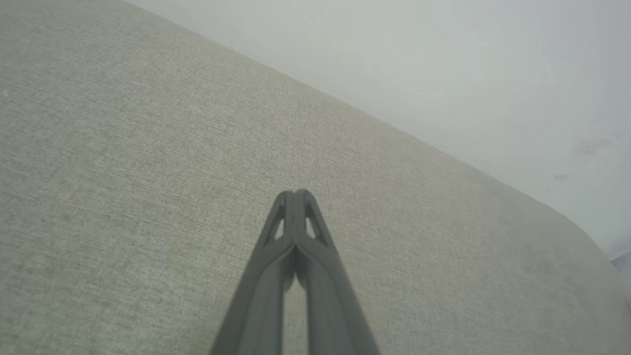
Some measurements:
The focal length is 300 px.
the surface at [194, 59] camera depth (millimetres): 335
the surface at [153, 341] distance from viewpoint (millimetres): 139
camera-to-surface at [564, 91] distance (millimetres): 614
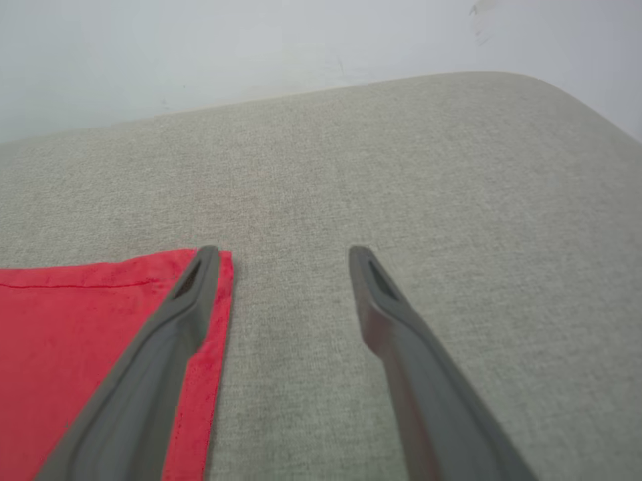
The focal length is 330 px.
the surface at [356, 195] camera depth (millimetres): 219
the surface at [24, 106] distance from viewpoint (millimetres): 434
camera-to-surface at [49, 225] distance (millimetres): 208
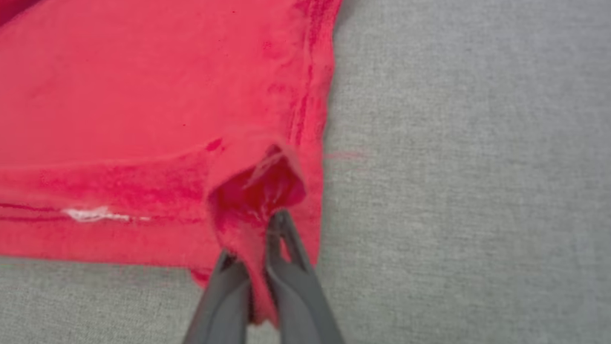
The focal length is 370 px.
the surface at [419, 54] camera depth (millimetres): 211
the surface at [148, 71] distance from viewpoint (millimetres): 216
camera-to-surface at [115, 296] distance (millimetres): 155
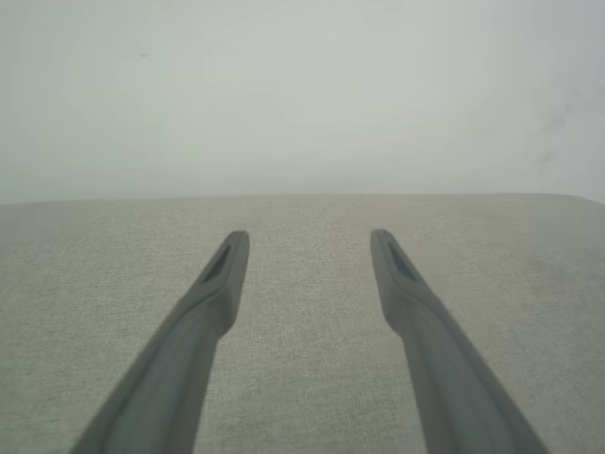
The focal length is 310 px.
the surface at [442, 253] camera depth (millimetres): 332
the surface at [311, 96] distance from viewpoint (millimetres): 535
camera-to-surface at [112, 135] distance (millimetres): 523
